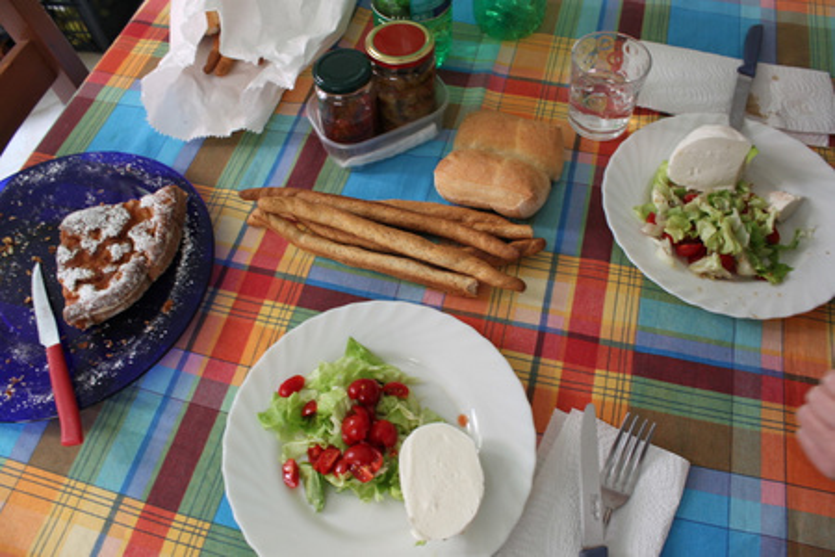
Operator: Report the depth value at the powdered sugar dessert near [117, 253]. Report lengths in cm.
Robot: 79.6 cm
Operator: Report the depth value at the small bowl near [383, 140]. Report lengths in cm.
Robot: 87.2 cm
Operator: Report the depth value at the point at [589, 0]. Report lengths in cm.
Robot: 100.1 cm
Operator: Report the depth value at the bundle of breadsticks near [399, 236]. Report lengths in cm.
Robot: 79.9 cm
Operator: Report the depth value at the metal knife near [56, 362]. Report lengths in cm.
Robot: 75.3 cm
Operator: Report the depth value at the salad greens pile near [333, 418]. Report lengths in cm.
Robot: 69.2 cm
